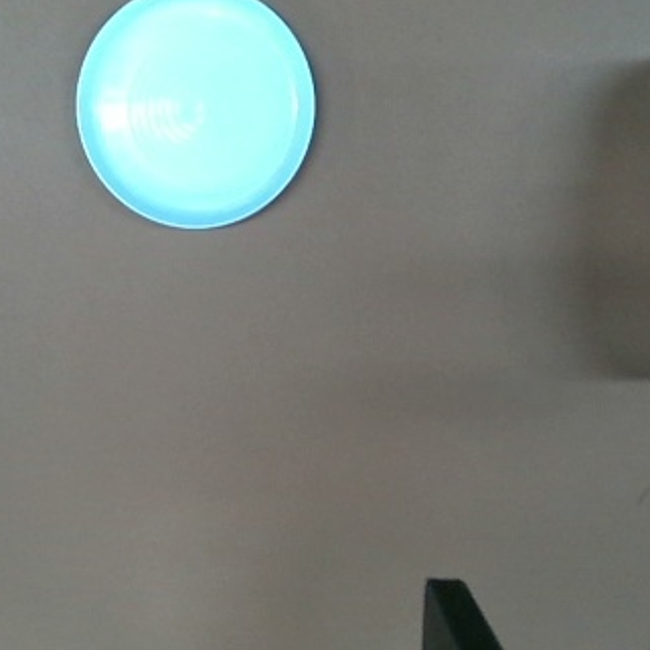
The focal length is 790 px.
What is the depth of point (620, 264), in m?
0.639
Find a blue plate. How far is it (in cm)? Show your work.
Location: (193, 106)
Edges: (75, 106), (314, 106)
Apparent span = 314 − 75 = 239 px
Physical span ≈ 18.6 cm
Depth = focal length × physical span / apparent span = 790 × 18.6 / 239 = 61.5 cm
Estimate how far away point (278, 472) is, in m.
0.684
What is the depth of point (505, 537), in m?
0.688
